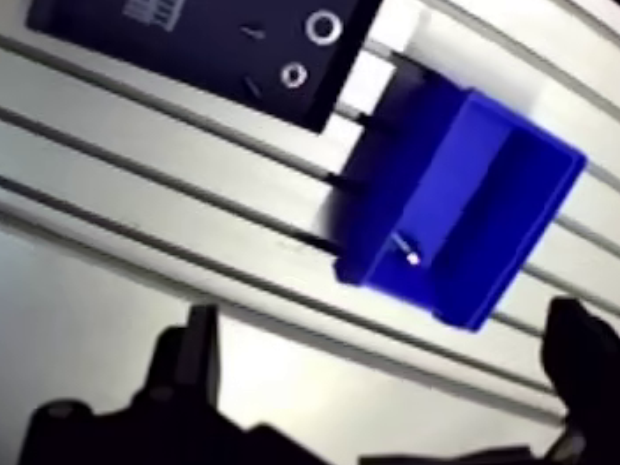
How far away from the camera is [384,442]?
0.597 metres

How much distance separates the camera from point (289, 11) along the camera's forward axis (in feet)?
1.418

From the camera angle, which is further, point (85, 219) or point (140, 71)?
point (85, 219)

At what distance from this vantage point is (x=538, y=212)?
451 mm

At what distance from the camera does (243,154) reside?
47.8 centimetres

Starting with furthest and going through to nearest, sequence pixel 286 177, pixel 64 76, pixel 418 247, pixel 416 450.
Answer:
1. pixel 416 450
2. pixel 418 247
3. pixel 286 177
4. pixel 64 76

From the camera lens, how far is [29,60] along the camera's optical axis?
430 millimetres

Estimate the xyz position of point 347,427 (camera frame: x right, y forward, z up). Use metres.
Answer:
(0.035, 0.584, -0.173)

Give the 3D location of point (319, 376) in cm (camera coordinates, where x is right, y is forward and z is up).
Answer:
(0.9, 55.7, -12.0)

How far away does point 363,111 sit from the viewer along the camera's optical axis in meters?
0.472

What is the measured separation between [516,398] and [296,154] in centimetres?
32.3

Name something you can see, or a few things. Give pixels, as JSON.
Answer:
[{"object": "small bolt", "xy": [407, 249]}]

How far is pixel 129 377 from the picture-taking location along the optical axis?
53.8 cm

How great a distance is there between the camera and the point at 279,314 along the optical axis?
541 mm

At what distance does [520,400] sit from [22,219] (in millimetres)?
471

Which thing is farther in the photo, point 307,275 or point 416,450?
point 416,450

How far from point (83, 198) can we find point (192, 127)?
0.098m

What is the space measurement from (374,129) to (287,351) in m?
0.191
